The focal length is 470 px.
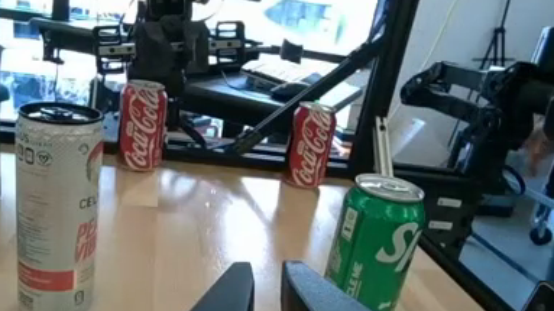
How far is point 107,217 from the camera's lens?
0.505 meters

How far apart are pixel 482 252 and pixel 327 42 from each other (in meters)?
1.756

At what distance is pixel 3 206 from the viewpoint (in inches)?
18.91

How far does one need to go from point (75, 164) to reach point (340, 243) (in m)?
0.219

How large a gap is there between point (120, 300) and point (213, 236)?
0.160 meters

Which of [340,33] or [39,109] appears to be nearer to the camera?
[39,109]

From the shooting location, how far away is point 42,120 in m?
0.280

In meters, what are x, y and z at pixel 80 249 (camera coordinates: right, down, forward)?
(-0.139, 0.066, 0.311)

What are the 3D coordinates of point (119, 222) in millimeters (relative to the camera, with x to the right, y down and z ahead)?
(-177, 74, 503)

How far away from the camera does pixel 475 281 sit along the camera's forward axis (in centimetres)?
53.0

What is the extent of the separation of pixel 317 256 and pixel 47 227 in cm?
30.6

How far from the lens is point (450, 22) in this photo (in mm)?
3364

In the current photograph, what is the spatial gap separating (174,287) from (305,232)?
21.7cm

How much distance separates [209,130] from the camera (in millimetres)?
958

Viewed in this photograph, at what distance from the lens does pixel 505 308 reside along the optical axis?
48.1 centimetres

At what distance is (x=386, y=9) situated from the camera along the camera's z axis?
76.3 centimetres

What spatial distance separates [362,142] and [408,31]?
0.606 ft

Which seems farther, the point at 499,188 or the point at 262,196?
the point at 499,188

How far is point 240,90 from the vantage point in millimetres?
1110

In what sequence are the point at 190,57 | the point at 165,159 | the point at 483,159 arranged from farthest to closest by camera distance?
the point at 483,159, the point at 165,159, the point at 190,57

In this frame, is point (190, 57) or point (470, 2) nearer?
point (190, 57)

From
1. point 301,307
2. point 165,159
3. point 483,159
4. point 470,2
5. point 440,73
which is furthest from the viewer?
point 470,2

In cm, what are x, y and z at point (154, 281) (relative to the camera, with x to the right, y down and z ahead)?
(-11.1, 11.3, 40.3)
